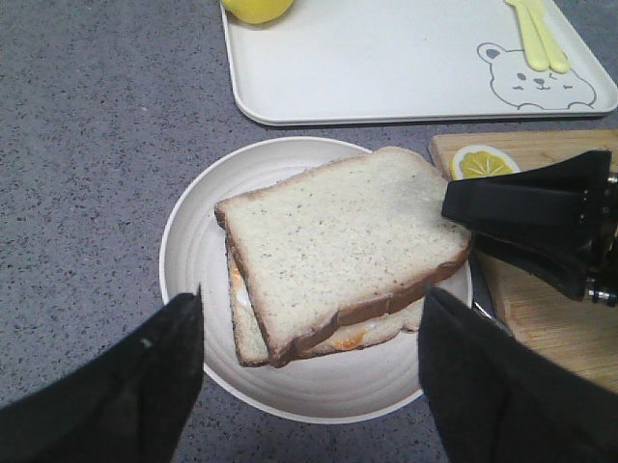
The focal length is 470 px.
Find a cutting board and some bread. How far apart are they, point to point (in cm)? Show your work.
Cutting board: at (574, 333), depth: about 31.4 cm
Bread: at (338, 245), depth: about 28.3 cm
Gap across the image: about 16.8 cm
Depth gap = 31.4 - 28.3 = 3.1 cm
Straight-line distance = sqrt(gap across the image^2 + depth gap^2) = sqrt(16.8^2 + 3.1^2) = 17.1 cm
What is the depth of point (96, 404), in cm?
6.9
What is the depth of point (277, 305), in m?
0.264
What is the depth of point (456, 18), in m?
0.516
